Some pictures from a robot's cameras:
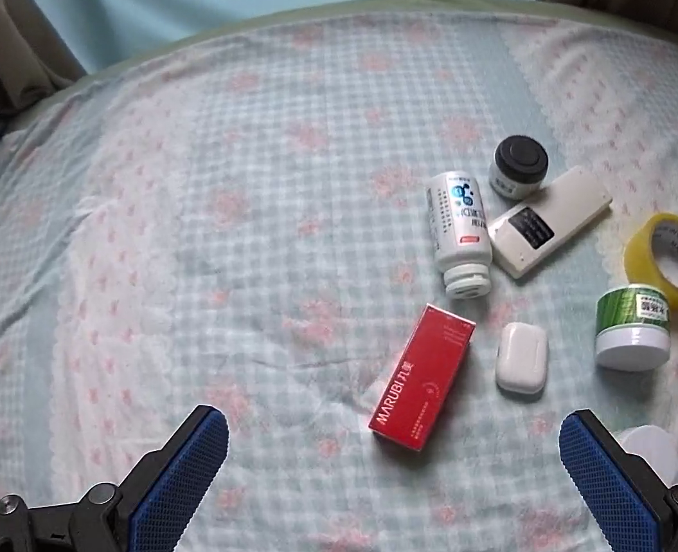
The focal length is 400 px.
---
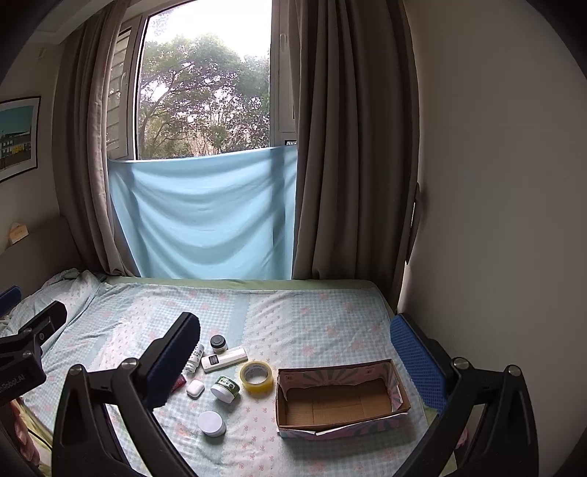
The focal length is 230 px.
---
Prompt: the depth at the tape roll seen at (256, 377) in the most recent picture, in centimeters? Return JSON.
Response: {"estimate_cm": 61.2}

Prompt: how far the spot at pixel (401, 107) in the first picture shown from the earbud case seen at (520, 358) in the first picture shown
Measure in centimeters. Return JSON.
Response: {"estimate_cm": 30.7}

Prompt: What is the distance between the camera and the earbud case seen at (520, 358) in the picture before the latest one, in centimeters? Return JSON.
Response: {"estimate_cm": 28.7}

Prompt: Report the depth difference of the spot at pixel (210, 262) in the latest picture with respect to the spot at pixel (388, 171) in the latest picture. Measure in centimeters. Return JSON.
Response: {"estimate_cm": 41.2}

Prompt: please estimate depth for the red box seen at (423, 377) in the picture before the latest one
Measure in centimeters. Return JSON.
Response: {"estimate_cm": 27.2}

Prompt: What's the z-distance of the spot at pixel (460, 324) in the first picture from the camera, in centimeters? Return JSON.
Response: {"estimate_cm": 28.4}

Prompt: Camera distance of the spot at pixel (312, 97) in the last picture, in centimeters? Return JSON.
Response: {"estimate_cm": 77.1}

